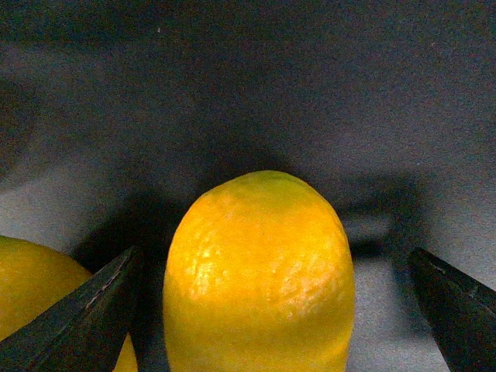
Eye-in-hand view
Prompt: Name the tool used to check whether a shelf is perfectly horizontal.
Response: A spirit level

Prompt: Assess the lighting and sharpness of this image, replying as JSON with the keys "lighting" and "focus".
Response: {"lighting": "dim", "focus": "soft"}

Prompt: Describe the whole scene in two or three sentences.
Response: A close-up view shows a rounded yellow-orange object near the bottom center, with part of another one of similar color at the lower left. Behind them is a dark, mostly plain surface with soft shadows. Dark pointed shapes, probably the gripper's fingers, reach in from the lower left and the right edge.

Prompt: how far is the point at 232,93 away from the gripper tips
Response: 6.4 centimeters

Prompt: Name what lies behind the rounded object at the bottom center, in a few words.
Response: A dark, plain surface

